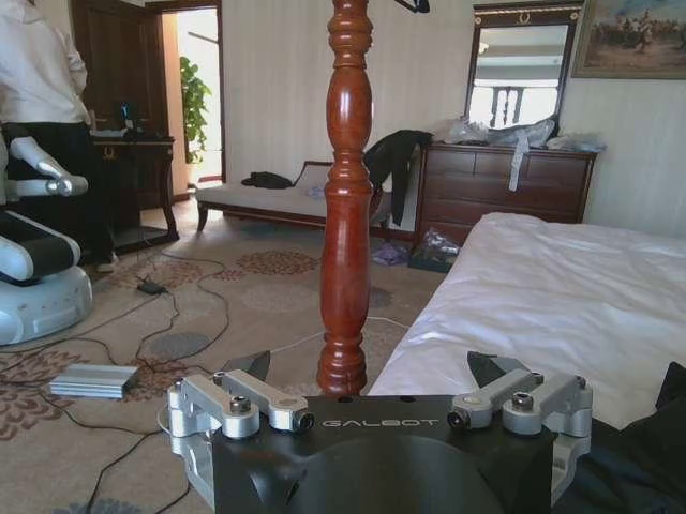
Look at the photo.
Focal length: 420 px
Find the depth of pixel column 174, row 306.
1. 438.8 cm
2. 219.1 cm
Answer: 2. 219.1 cm
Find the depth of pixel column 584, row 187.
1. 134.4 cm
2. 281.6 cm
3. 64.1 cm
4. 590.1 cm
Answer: 2. 281.6 cm
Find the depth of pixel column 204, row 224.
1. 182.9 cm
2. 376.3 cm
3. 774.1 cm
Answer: 2. 376.3 cm
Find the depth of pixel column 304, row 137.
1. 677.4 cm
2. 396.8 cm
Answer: 2. 396.8 cm
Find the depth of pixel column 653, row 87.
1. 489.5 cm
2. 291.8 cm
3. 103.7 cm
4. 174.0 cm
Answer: 2. 291.8 cm
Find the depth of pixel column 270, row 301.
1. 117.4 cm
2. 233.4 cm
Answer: 2. 233.4 cm
